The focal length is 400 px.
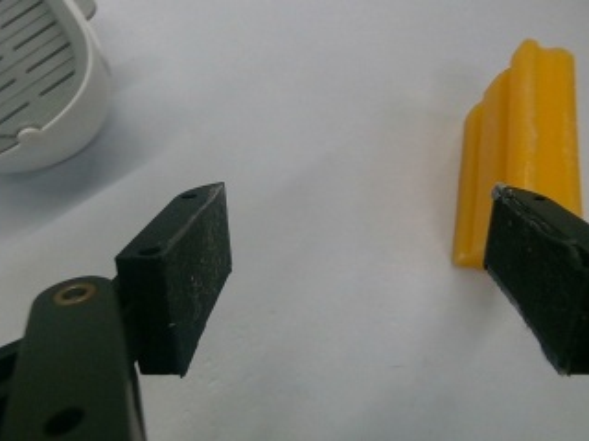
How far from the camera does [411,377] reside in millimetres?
189

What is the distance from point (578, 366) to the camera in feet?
0.238

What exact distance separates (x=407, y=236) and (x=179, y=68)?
0.176m

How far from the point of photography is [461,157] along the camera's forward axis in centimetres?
24.0

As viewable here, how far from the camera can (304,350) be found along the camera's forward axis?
19.3 centimetres

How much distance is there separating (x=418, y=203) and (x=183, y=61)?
0.173 m

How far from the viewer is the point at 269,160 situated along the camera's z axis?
23.4 centimetres

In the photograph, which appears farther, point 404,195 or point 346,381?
point 404,195

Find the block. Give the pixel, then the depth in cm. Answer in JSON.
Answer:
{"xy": [525, 138], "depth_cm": 17.1}

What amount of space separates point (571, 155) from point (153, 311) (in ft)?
0.591

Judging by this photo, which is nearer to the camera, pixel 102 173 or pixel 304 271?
pixel 304 271

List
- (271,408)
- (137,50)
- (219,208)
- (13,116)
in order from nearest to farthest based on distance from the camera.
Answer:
(219,208), (271,408), (13,116), (137,50)

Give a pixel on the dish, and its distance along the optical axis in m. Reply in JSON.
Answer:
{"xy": [10, 78], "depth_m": 0.212}

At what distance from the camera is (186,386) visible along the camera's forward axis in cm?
18.6

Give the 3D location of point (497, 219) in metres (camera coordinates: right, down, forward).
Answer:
(0.052, 0.000, 0.097)

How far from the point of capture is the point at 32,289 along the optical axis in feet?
0.669

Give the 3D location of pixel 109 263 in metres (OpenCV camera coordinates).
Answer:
(-0.092, 0.022, 0.209)

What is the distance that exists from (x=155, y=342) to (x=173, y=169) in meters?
0.165

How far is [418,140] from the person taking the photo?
0.244m
